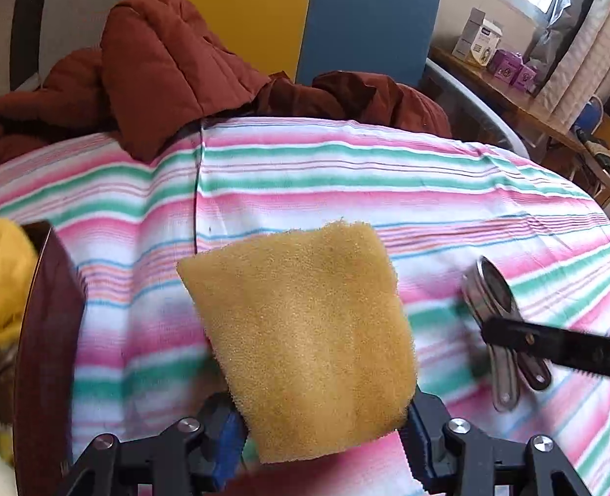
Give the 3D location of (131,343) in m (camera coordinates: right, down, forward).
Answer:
(-0.095, 0.048, 0.138)

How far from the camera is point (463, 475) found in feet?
0.153

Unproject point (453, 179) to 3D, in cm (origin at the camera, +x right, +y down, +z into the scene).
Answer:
(15.9, -7.9, 29.5)

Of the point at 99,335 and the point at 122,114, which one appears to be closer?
the point at 99,335

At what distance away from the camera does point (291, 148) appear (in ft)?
0.878

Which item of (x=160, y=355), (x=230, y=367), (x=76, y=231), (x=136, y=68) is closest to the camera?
(x=230, y=367)

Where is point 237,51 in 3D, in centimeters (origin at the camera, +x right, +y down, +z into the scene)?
(-17.2, -49.5, 62.6)

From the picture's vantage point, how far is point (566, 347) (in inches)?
3.90

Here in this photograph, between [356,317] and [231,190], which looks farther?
[231,190]

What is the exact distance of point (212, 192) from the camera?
211 millimetres

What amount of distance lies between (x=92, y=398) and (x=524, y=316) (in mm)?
309

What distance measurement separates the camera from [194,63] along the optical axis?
232 millimetres

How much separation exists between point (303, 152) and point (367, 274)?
20.0cm

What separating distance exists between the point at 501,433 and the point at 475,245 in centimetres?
16.0

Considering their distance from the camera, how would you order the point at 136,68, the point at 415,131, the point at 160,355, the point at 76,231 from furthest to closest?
1. the point at 415,131
2. the point at 136,68
3. the point at 76,231
4. the point at 160,355

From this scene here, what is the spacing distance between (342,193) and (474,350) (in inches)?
6.13

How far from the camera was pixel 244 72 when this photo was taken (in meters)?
0.324

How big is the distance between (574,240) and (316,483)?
442mm

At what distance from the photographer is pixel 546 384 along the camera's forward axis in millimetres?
143

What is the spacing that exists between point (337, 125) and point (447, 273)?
0.659ft

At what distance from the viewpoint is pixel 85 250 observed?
0.166 m

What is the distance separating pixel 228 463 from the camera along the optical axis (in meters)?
0.066
